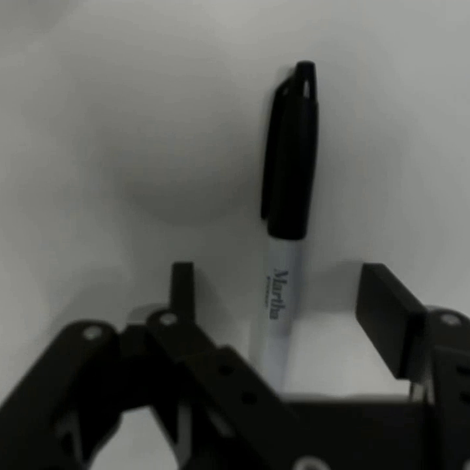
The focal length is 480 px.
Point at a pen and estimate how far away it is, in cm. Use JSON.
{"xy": [293, 119], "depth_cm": 14.8}
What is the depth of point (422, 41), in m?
0.149
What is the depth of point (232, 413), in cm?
8.3
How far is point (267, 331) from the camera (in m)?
0.174
